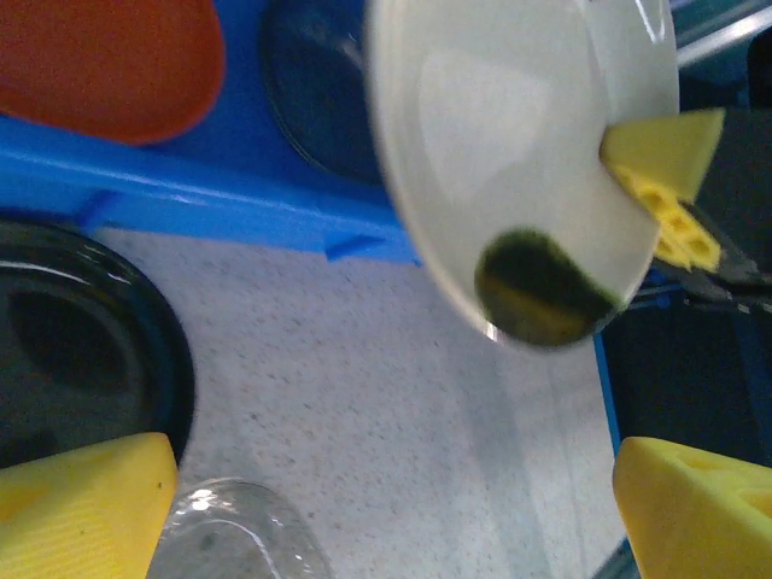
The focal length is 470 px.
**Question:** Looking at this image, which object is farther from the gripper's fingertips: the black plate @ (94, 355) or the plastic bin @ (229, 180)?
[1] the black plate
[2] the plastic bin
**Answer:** 1

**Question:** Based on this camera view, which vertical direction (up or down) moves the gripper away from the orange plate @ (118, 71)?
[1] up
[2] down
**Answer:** 2

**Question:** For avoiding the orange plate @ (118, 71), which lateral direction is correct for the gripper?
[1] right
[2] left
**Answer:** 1

